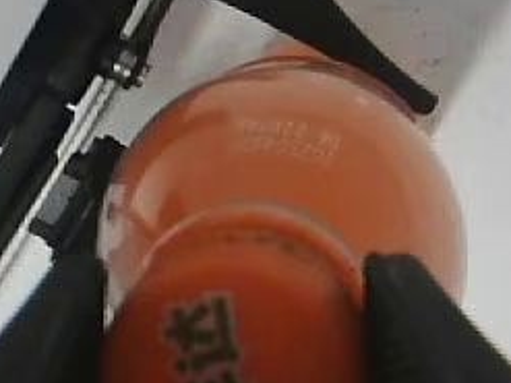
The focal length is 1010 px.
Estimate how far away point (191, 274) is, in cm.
10.3
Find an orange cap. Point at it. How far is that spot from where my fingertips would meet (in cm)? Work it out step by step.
Where the fingertips would meet: pixel (239, 330), depth ≈ 12.1 cm
Orange cap: pixel (232, 367), depth ≈ 10.2 cm
Ahead = object depth − fingertip depth = 10.2 − 12.1 = -1.9 cm
Right of the fingertips ≈ 0.0 cm
Down from the fingertips ≈ 0.0 cm
Straight-line distance = √(ahead² + right² + down²) = √((-1.9)² + 0.0² + 0.0²) = 1.9 cm
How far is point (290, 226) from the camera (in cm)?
11.2
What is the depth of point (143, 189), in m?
0.151
